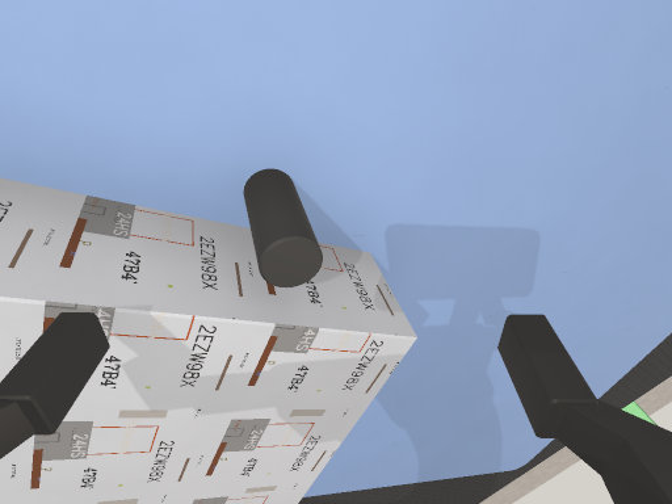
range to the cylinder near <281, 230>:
5.4 inches
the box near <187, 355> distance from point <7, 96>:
4.0 inches
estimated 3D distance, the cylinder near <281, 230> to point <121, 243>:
2.3 inches
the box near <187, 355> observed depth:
5.5 inches
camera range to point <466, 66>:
6.6 inches
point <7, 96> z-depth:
5.2 inches
